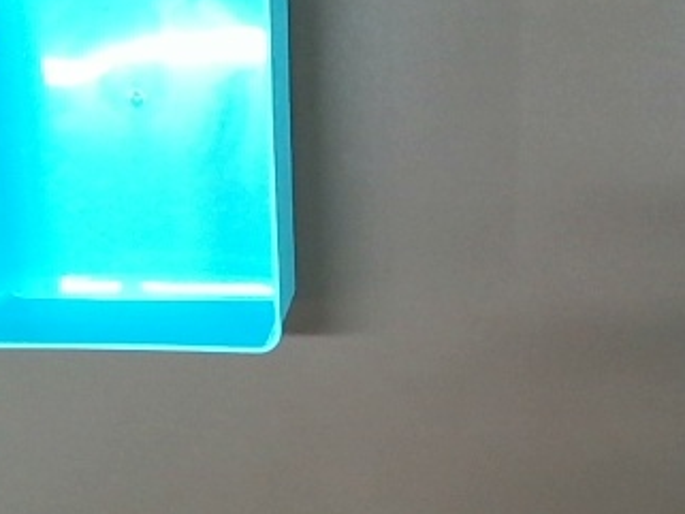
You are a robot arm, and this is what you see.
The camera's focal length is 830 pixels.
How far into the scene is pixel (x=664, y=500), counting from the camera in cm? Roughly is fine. 61 cm from the camera.
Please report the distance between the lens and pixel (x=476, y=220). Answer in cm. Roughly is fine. Approximately 60 cm.
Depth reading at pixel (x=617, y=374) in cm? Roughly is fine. I'd say 60 cm.
